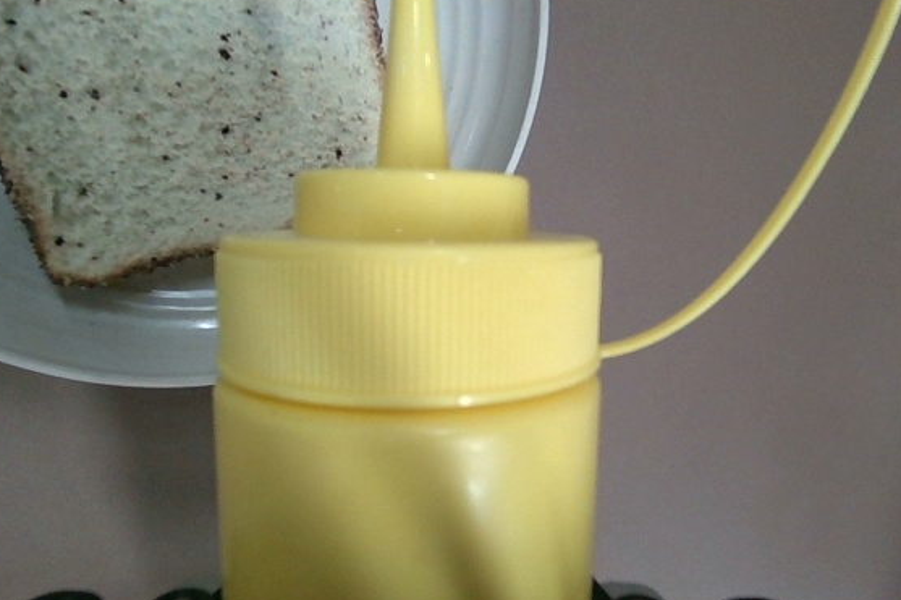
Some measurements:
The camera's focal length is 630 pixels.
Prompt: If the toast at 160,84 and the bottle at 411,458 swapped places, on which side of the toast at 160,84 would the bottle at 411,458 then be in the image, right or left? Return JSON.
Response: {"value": "left"}

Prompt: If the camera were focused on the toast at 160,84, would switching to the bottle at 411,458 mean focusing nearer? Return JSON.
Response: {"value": "yes"}

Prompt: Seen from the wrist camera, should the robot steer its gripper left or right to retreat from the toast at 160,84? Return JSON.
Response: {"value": "right"}

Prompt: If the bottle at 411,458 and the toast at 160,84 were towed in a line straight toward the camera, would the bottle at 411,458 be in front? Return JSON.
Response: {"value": "yes"}

